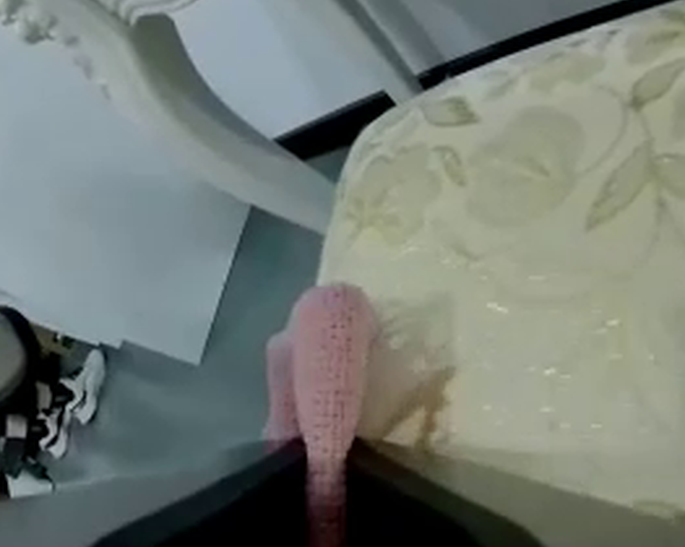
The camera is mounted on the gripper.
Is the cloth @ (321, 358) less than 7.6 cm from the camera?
Nope

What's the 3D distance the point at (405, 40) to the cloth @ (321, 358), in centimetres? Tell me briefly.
The direct distance between the point at (405, 40) and the cloth @ (321, 358) works out to 71.2 cm.

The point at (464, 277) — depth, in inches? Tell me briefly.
The distance from the camera to the point at (464, 277) is 4.3 in.

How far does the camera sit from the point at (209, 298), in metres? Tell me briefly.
The point at (209, 298) appears at a camera distance of 0.998 m.

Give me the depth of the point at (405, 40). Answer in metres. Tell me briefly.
The point at (405, 40) sits 0.646 m from the camera.

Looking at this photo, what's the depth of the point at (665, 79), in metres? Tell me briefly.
The z-distance from the camera to the point at (665, 79) is 0.088 m.

